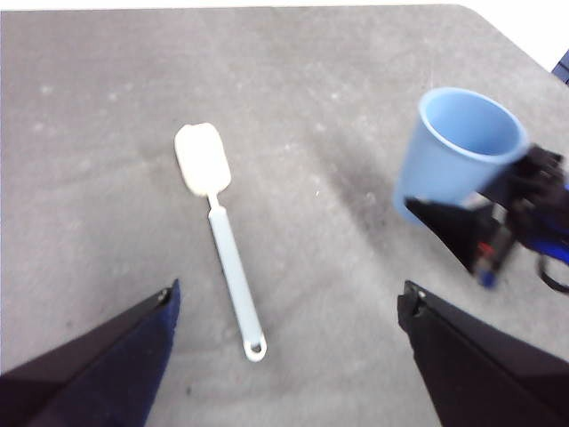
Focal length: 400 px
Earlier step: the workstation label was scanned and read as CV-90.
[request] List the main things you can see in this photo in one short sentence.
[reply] A spatula-like utensil, a cup and a dark robotic gripper are in view on or above a grey surface, with dark fingers at the lower edge.
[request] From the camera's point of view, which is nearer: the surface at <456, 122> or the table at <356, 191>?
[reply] Going with the surface at <456, 122>.
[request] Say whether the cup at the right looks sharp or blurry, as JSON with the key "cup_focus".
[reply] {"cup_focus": "blurry"}
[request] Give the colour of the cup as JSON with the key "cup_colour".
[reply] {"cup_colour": "light blue"}
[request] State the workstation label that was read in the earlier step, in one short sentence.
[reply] The workstation label was read as CV-90.
